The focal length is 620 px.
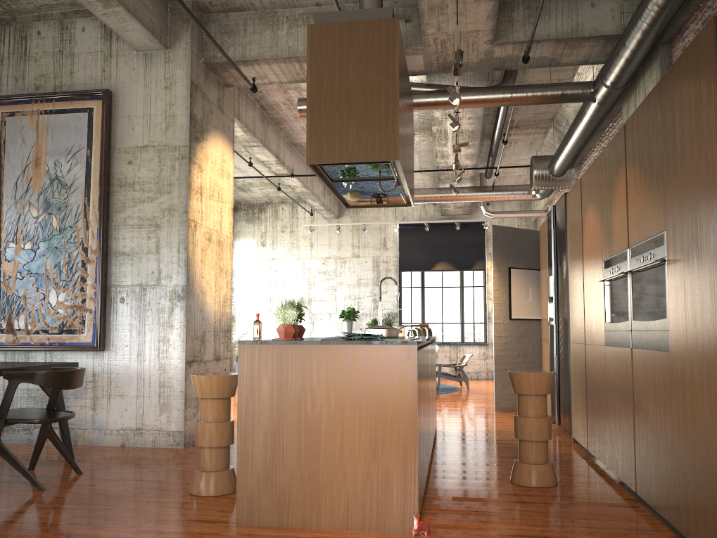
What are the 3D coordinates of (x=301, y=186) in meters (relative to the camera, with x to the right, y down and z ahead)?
(-1.31, -1.89, 14.43)

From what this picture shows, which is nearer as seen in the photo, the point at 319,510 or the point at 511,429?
the point at 319,510

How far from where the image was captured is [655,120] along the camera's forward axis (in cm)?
431

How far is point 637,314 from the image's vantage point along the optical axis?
15.6ft

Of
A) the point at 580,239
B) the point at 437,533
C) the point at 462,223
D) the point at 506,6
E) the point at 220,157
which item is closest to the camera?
the point at 437,533

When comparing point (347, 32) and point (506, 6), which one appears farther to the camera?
point (506, 6)

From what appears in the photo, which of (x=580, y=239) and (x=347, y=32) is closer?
(x=347, y=32)

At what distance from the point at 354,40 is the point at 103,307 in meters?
4.53

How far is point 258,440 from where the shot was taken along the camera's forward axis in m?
4.24

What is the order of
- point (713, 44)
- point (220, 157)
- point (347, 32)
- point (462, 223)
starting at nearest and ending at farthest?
point (713, 44), point (347, 32), point (220, 157), point (462, 223)

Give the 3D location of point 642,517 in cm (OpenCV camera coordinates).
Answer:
(202, 177, 438)

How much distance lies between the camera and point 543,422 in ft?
17.5

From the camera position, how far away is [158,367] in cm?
717

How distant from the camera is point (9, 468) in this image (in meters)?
5.97

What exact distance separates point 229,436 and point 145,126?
13.6ft

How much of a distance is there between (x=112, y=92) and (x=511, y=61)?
489 centimetres

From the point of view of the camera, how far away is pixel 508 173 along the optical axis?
15.6m

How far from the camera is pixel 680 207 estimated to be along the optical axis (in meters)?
3.84

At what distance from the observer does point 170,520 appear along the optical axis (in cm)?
433

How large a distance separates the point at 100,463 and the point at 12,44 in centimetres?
533

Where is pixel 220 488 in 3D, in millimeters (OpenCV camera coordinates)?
(-1114, 1773, 4984)

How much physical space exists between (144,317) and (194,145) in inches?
84.0

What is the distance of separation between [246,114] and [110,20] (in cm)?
366
